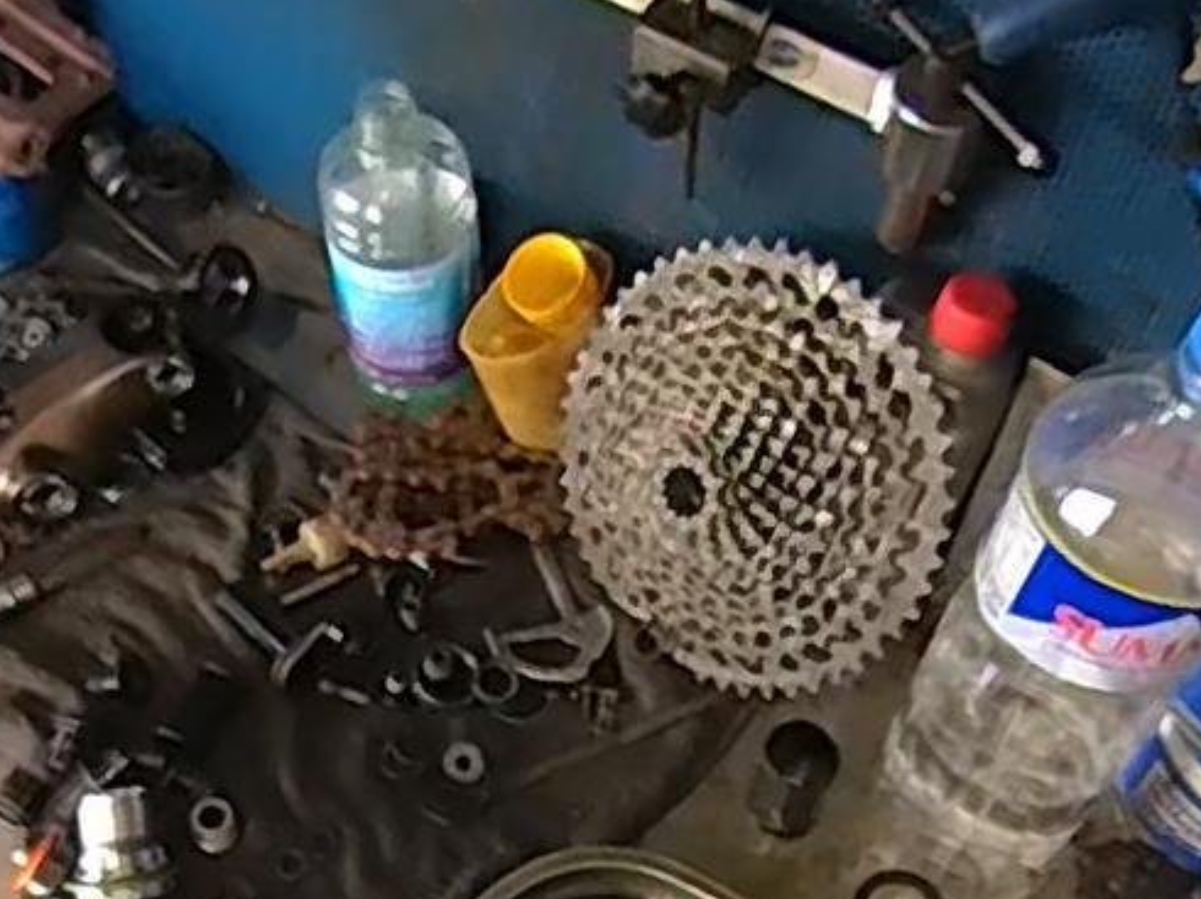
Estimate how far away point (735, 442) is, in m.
0.623
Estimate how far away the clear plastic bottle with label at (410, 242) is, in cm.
73.3
